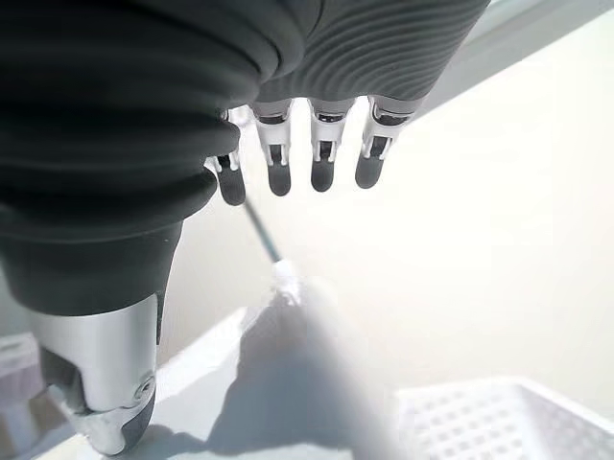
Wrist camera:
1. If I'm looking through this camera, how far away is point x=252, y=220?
0.502 m
